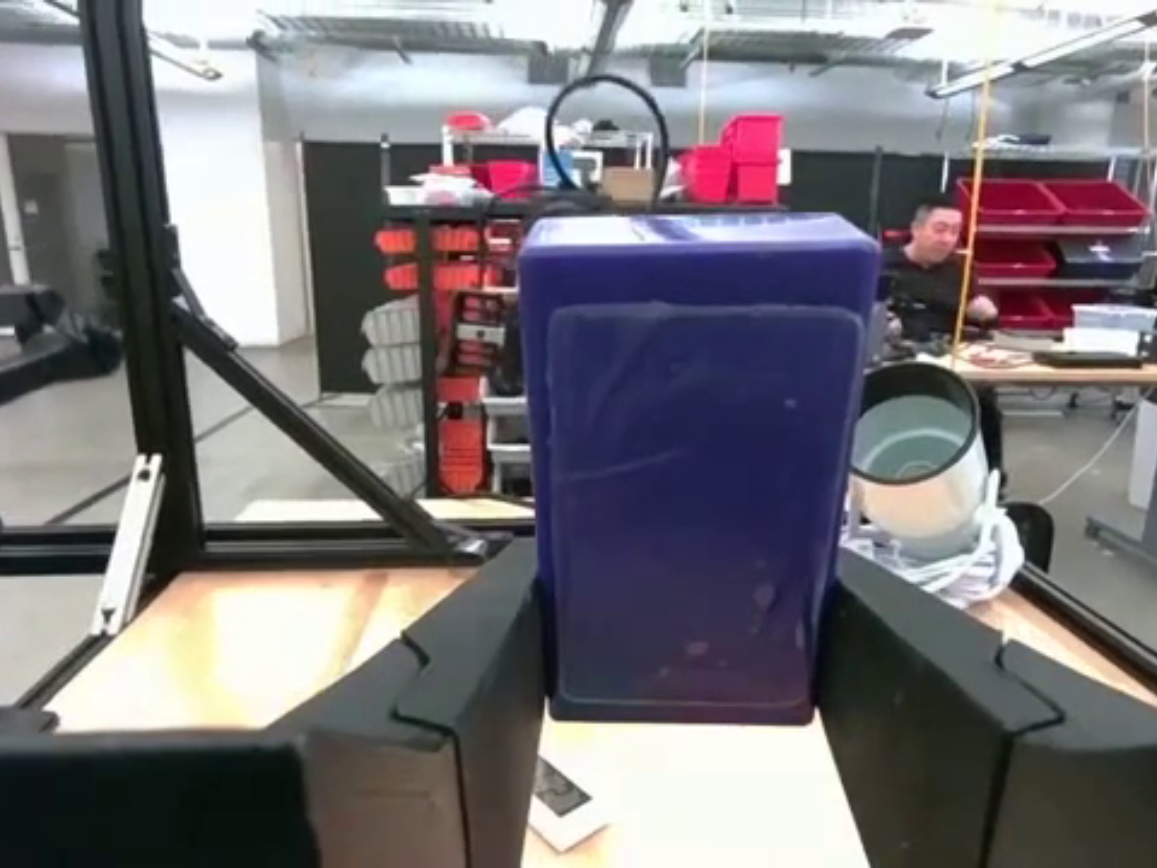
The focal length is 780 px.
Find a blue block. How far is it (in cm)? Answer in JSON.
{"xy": [697, 314], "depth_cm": 7.5}
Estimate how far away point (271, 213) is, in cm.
489.5
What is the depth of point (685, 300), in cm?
7.5
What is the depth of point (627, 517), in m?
0.084
